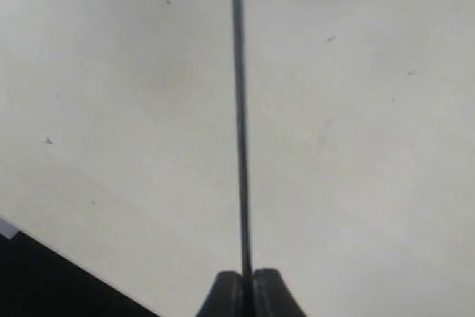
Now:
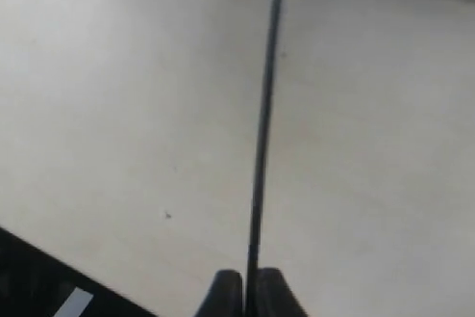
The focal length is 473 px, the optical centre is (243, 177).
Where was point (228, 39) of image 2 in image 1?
out of view
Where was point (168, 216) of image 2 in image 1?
[48, 141]
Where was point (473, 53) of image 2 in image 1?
[311, 26]
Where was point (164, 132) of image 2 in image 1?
[47, 63]
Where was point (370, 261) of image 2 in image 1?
[221, 193]
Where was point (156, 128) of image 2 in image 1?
[38, 59]
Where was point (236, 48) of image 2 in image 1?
out of view
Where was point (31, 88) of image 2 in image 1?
out of view
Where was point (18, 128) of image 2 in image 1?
out of view
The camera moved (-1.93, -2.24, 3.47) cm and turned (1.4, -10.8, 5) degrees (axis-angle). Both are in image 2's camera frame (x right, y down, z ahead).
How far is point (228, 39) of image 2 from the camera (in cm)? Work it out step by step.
Same point in image 1: out of view, so can't triangulate
Depth: about 19.9 cm
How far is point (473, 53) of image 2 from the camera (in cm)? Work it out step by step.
Same point in image 1: (311, 26)
Lens distortion: small
Corrected for the turn = (311, 26) rotated by (-1.4, 10.8, -5) degrees = (391, 23)
Shift in x = 391 - 473 = -82 px
Pixels from centre = 391 - 243 = 148 px
Depth = (focal length * move right - pixels from centre * move ahead) / shift = (473 * (-1.93) - 148 * 3.47) / (-82) = (-912.89 - 513.56) / (-82) = -1426.45 / (-82) = 17.4 cm
